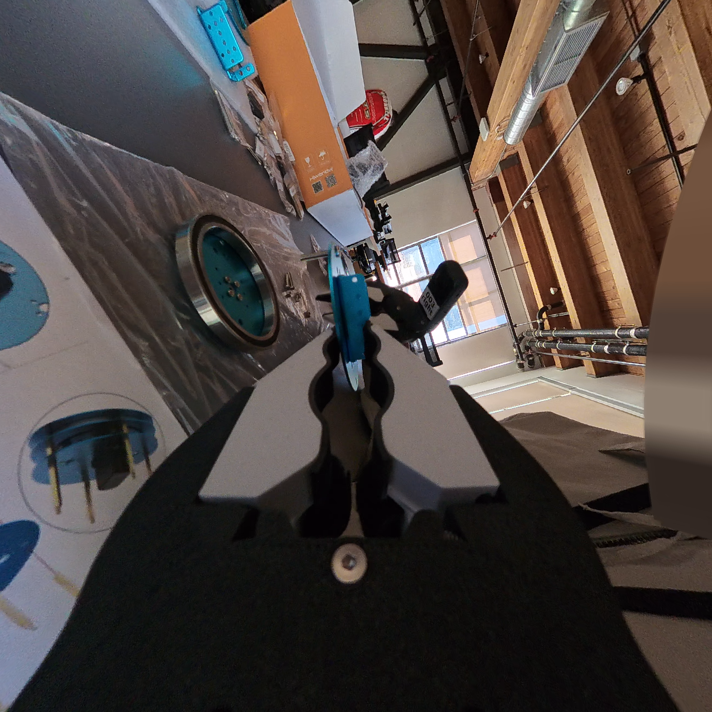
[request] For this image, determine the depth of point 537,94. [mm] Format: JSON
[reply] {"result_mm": 3107}
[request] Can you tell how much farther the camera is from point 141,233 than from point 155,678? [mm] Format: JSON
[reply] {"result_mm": 112}
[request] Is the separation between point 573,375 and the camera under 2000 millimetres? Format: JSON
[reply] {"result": false}
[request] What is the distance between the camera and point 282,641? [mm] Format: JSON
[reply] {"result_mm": 42}
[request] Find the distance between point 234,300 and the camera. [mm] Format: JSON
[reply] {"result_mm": 206}
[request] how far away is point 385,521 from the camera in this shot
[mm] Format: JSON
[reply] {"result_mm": 251}
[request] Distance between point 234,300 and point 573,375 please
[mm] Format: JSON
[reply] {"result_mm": 5690}
